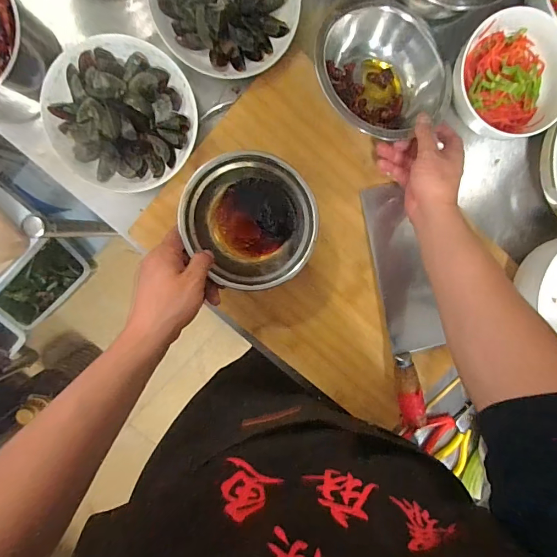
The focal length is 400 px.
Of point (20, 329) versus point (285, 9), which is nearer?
point (285, 9)

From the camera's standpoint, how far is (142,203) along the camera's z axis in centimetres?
53.7

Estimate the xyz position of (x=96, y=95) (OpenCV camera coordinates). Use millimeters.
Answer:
(-207, -211, 494)

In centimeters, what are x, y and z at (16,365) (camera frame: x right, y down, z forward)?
(-79.6, 27.0, 131.8)

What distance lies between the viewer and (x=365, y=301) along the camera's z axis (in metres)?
0.537

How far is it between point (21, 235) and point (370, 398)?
648 millimetres

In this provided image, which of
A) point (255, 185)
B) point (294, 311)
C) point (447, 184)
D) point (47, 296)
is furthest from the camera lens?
point (47, 296)

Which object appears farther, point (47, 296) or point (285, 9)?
point (47, 296)

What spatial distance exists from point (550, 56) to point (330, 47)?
28.1cm

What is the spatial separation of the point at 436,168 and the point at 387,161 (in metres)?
0.089

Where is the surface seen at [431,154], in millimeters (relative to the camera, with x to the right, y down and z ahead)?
(168, -134, 423)

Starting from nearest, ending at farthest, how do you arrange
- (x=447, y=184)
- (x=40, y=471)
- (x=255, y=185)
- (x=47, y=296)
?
(x=40, y=471) → (x=447, y=184) → (x=255, y=185) → (x=47, y=296)

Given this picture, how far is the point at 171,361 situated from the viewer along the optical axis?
1361 mm

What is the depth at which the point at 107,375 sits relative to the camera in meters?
0.367

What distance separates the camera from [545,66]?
0.496 meters

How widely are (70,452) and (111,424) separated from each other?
39 mm

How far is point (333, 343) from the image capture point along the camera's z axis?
551 millimetres

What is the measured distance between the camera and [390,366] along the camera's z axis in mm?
546

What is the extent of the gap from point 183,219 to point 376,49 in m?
0.312

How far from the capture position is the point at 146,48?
50.6 centimetres

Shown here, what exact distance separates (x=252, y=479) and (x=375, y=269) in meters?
0.322

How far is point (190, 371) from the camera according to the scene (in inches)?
54.56

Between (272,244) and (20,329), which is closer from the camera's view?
(272,244)
